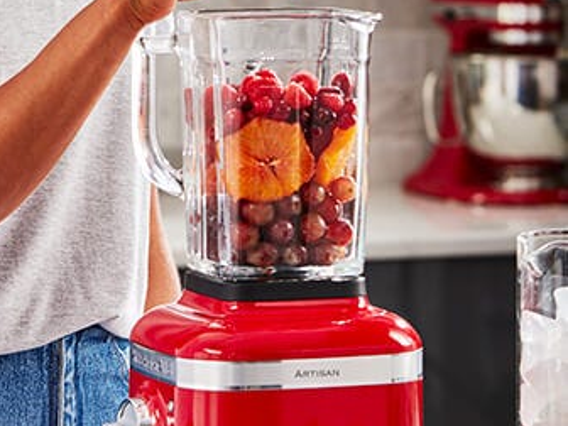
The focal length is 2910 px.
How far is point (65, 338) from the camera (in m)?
2.283
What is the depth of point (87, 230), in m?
2.330
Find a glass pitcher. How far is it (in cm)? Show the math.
Pixel: (264, 137)
Edges: (254, 12), (278, 276)
Size in the image = sqrt((278 - 254)**2 + (276 - 12)**2) = 265 px
Real size ~ 19.0 cm
Depth = focal length * real size / size in the image = 2910 * 19.0 / 265 = 208.6 cm
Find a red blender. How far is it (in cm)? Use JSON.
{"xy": [267, 303], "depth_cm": 206.3}
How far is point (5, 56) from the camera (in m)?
2.280
